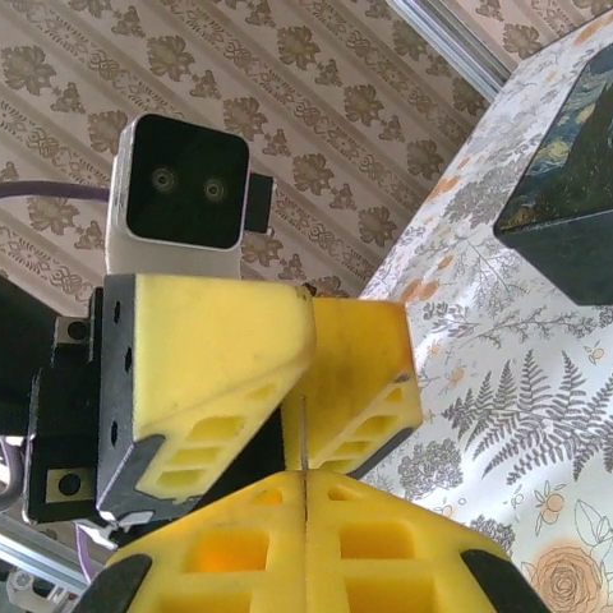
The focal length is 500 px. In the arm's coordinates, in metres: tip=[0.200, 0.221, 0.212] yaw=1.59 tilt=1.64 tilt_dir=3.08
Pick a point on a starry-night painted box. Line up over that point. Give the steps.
Starry-night painted box: pixel (602, 153)
Going straight down, the gripper lands at: (305, 496)
Offset right in the picture ~ 0.154 m
Offset up in the picture ~ 0.223 m
Picture right, in the arm's axes = (cos(yaw), sin(yaw)) = (cos(1.59), sin(1.59)) = (-0.019, 1.000)
Picture up, in the arm's axes = (-sin(yaw), cos(yaw)) = (-1.000, -0.019)
Move = offset right * picture right + offset up * picture up = 0.154 * (-0.019, 1.000) + 0.223 * (-1.000, -0.019) = (-0.226, 0.150) m
Goal = tip + move = (0.200, 0.221) + (-0.226, 0.150) = (-0.026, 0.371) m
Distance to move = sqrt((-0.226)**2 + 0.150**2) = 0.271 m
Lined up already (within 0.02 m)? 0.271 >= 0.02, so no
